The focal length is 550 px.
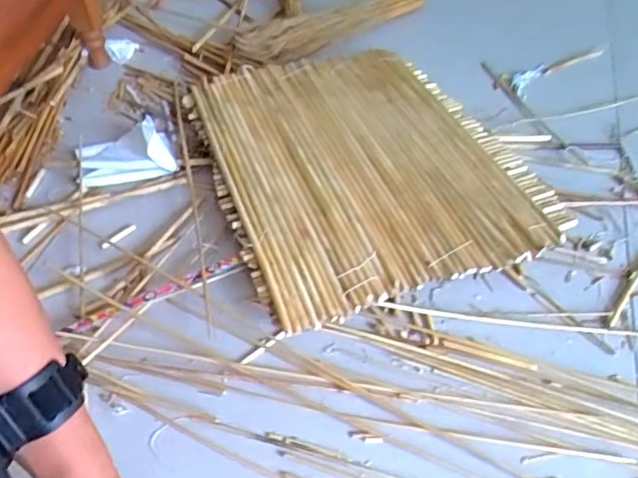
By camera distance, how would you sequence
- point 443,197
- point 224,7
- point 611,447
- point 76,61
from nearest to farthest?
point 611,447, point 443,197, point 76,61, point 224,7

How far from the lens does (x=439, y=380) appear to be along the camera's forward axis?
2.107ft

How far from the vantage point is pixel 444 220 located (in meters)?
0.75

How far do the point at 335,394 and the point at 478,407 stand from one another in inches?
6.43

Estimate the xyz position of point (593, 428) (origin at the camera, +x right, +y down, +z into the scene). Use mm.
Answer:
(305, 211, 608)

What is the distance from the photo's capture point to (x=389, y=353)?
0.66 metres

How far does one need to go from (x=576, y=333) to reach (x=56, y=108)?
2.794 ft

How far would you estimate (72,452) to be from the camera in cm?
34.4

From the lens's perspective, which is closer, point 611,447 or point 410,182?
point 611,447

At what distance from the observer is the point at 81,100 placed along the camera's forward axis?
93.9 centimetres

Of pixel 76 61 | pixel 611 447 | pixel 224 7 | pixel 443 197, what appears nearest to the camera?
pixel 611 447

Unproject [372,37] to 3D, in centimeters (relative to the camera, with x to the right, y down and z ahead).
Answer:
(10.6, -39.9, 108.5)

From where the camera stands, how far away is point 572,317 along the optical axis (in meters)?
0.70

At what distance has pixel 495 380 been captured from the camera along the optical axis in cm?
64.3

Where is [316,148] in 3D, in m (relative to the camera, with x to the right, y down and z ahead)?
(-0.004, -0.133, 0.806)

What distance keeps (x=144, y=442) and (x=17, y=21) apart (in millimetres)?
707

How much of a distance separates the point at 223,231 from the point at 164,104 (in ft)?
0.96

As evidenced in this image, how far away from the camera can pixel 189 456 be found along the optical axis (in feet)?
1.93

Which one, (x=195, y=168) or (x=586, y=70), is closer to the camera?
(x=195, y=168)

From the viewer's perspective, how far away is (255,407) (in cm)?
62.3

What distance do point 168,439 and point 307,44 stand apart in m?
0.70

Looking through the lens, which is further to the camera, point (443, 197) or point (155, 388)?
point (443, 197)

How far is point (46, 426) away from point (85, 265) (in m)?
0.43
